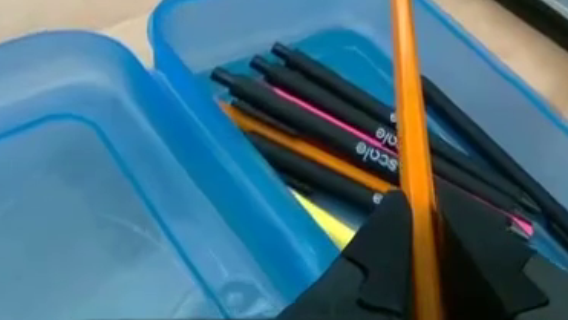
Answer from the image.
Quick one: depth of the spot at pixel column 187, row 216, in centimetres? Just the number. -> 18.3
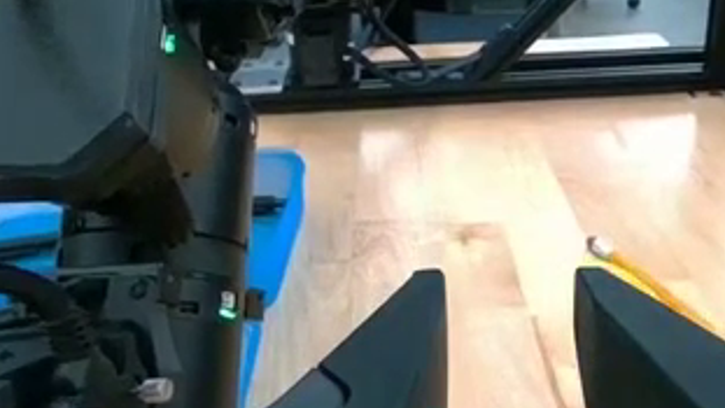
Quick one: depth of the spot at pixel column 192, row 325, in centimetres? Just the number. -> 23.1
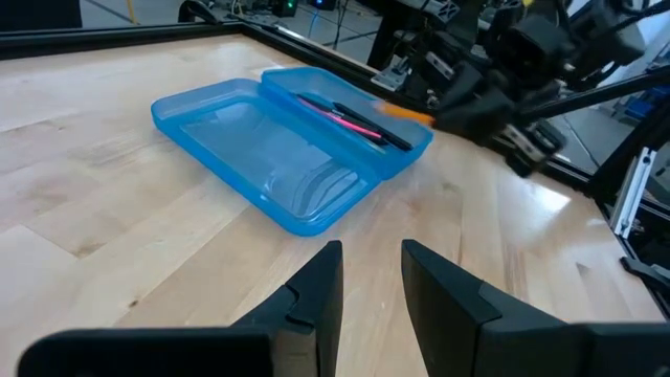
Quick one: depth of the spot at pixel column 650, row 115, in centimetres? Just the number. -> 50.5
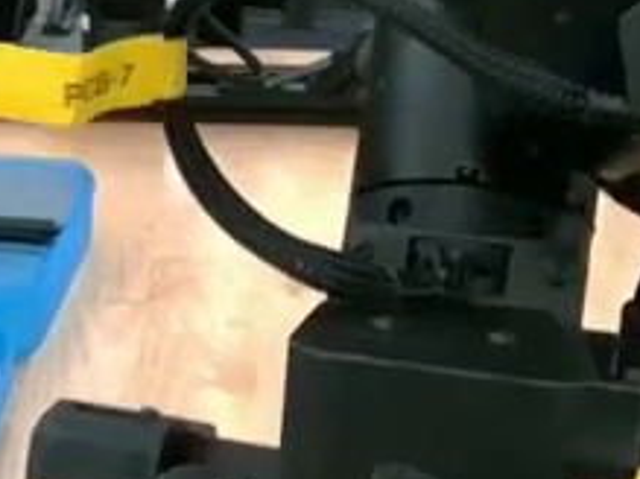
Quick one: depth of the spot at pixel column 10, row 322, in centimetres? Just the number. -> 35.6
